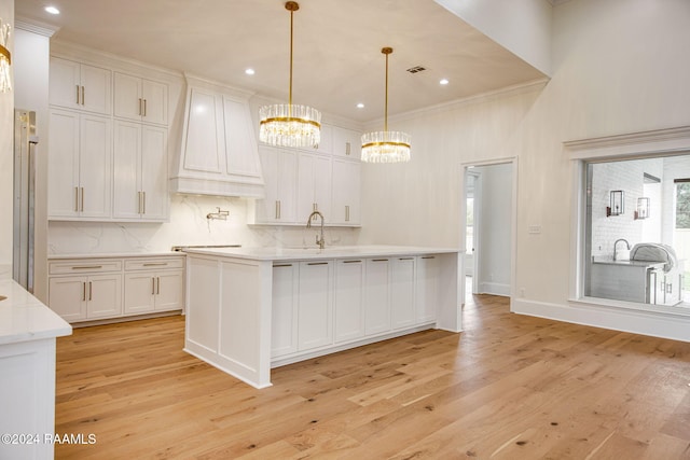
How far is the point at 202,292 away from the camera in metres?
3.71

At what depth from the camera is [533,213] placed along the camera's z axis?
581cm

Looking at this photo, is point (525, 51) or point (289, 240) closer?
point (525, 51)

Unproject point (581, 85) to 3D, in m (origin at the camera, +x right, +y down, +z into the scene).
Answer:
(2.96, -1.81, 5.36)

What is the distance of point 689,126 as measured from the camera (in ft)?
14.9

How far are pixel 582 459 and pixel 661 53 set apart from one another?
4.69 metres

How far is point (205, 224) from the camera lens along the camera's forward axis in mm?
6242

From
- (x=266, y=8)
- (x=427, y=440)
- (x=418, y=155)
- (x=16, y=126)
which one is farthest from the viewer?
(x=418, y=155)

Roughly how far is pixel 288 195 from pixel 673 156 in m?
5.09

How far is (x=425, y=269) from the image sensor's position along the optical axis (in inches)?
187

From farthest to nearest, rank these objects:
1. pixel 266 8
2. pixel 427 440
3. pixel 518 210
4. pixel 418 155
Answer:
pixel 418 155 > pixel 518 210 > pixel 266 8 > pixel 427 440

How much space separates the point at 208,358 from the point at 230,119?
362cm

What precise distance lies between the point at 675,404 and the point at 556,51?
4469 millimetres

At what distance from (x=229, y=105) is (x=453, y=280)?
12.8 feet

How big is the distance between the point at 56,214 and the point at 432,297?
4.29 metres

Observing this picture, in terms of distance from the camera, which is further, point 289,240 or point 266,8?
point 289,240

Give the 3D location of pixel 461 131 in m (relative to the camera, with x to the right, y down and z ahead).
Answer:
(1.80, -1.51, 6.59)

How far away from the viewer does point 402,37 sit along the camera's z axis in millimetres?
4484

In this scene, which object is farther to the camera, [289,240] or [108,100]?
[289,240]

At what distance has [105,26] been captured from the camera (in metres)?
4.36

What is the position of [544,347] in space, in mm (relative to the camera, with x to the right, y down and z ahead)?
(1979, 1163, 4242)

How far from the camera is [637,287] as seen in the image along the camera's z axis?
503 cm

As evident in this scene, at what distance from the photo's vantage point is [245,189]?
612cm
